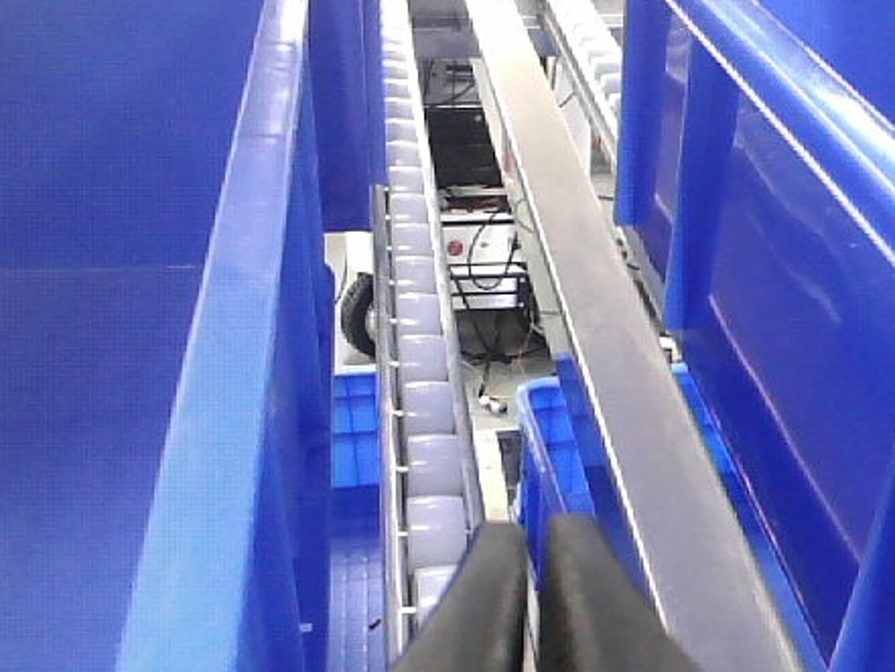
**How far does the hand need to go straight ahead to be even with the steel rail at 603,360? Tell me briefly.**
9.3 in ahead.

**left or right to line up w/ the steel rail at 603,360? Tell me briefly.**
Right!

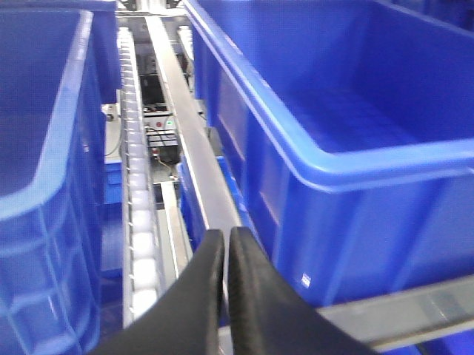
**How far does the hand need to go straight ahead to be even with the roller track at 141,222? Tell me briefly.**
10.5 in ahead.

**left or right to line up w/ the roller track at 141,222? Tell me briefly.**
Left!

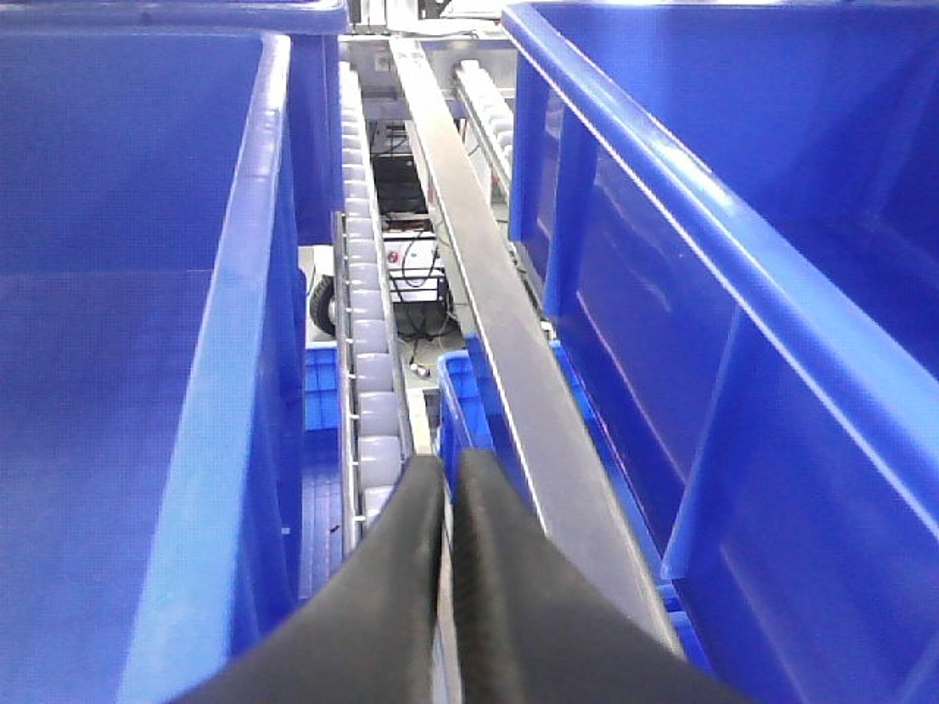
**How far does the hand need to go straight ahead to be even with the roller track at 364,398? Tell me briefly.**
11.0 in ahead.

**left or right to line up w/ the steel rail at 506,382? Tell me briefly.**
Right!

